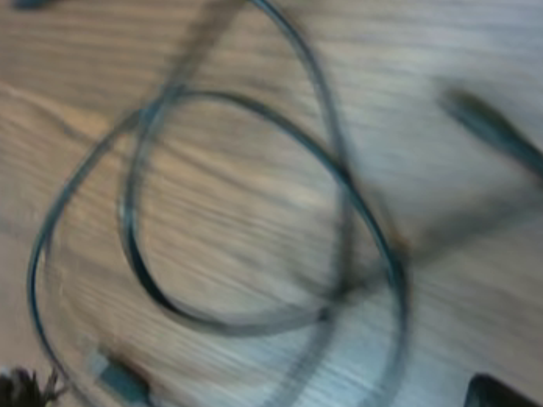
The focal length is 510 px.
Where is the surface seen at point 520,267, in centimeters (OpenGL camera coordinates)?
(9.1, -2.4, -18.6)

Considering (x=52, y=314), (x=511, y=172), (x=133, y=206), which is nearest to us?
(x=511, y=172)

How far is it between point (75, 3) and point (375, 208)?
0.560ft

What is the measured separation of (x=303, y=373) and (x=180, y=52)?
6.00 inches

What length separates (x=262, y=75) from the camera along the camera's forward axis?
0.212 meters

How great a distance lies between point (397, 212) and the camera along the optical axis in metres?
0.199

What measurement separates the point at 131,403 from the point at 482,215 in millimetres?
196

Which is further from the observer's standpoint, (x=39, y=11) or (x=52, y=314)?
(x=52, y=314)

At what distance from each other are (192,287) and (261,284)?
35 mm

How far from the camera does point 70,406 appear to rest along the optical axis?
10.94 inches

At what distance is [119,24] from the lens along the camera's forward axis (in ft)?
0.766

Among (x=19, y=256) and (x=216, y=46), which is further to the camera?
(x=19, y=256)

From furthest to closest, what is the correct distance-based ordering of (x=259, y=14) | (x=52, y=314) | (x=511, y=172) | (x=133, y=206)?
(x=52, y=314), (x=133, y=206), (x=259, y=14), (x=511, y=172)

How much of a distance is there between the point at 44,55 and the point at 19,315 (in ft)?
0.475

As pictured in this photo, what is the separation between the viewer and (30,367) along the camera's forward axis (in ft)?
0.934

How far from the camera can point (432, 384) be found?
0.667 feet

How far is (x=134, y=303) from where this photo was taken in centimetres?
25.2

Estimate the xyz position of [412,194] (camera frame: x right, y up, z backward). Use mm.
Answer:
(54, 4, -197)

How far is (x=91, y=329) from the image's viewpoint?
264 millimetres

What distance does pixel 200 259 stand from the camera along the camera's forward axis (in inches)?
9.23

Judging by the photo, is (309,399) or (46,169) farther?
(46,169)

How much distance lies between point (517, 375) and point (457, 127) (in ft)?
0.316

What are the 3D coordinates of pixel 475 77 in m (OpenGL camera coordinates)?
(0.073, 0.045, -0.183)
